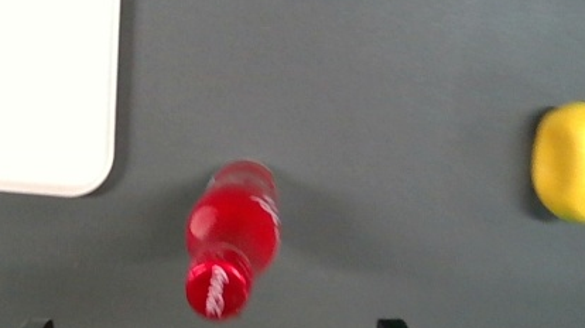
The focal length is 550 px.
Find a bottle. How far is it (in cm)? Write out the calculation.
Location: (232, 224)
Endpoints: (186, 238), (278, 240)
Apparent size = sqrt((278 - 186)**2 + (240 - 238)**2) = 92 px
Actual size ~ 4.9 cm
Distance = focal length * actual size / apparent size = 550 * 4.9 / 92 = 29.3 cm
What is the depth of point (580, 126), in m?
0.35
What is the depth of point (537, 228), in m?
0.41
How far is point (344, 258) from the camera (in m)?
0.41
